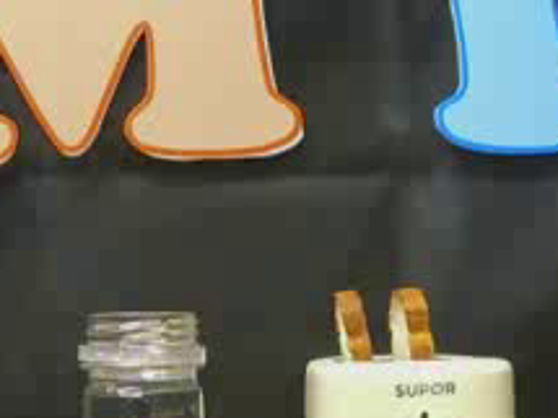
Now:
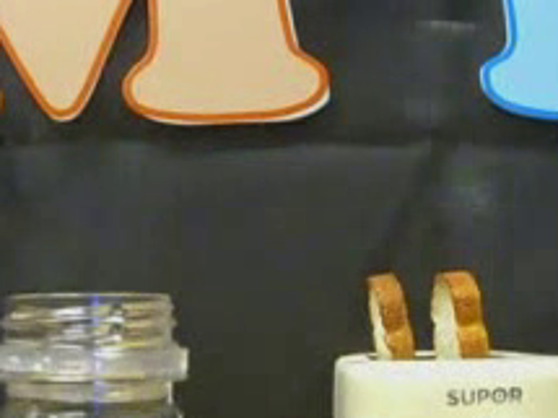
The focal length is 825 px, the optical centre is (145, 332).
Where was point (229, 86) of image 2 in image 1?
[217, 126]
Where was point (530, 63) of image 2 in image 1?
[480, 103]
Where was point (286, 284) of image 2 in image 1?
[264, 297]
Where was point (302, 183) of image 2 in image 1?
[278, 209]
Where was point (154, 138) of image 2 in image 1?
[150, 171]
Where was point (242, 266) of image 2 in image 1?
[226, 282]
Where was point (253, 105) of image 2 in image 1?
[237, 142]
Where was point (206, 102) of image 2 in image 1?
[196, 140]
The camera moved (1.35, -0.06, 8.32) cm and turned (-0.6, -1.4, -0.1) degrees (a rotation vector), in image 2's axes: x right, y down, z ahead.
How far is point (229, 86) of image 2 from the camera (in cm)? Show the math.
Same point in image 1: (217, 126)
Lens distortion: too large to triangulate
Depth ≈ 51.9 cm
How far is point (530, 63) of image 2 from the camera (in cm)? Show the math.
Same point in image 1: (480, 103)
Lens distortion: too large to triangulate
Depth ≈ 48.5 cm
